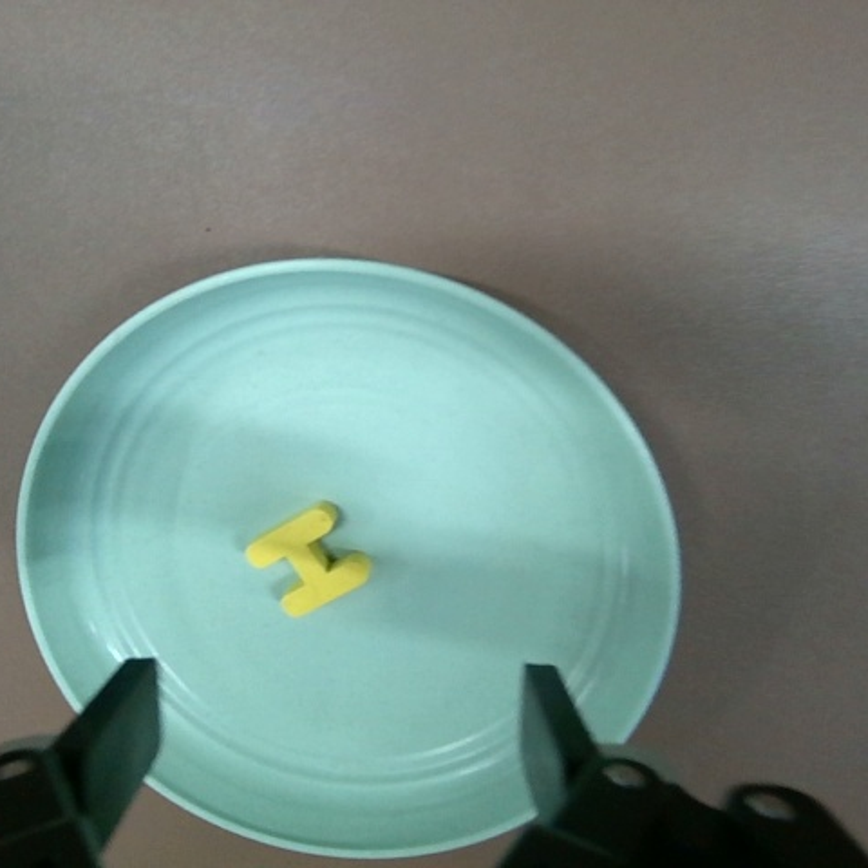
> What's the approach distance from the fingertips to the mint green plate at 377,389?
2.1 in.
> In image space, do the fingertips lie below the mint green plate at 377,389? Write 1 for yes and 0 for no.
1.
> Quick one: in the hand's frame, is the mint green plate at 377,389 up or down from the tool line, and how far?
2.9 in up.
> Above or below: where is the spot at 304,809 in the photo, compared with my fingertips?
Below.
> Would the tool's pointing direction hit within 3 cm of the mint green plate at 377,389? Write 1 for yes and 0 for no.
0
